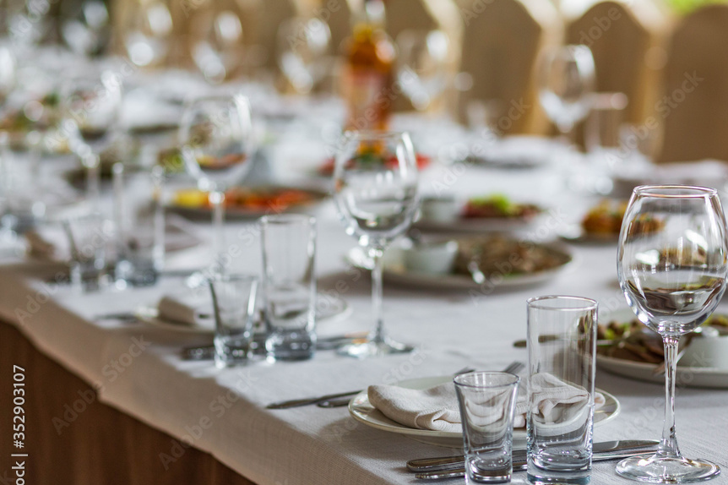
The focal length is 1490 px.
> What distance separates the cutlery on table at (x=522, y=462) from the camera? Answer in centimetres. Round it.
106
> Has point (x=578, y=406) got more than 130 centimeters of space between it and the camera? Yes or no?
no
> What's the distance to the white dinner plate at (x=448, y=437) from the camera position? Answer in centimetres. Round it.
107
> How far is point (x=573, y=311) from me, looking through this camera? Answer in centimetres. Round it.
102
